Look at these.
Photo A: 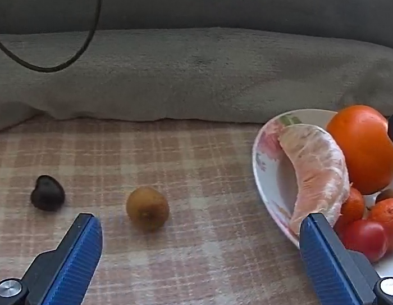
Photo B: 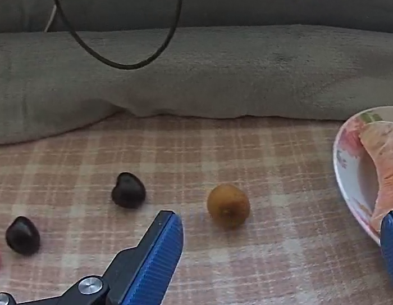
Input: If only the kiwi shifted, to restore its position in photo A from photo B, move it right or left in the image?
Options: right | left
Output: left
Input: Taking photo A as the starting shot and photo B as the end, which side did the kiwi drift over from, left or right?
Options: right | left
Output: left
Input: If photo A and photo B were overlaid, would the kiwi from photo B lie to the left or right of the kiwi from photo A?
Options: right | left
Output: right
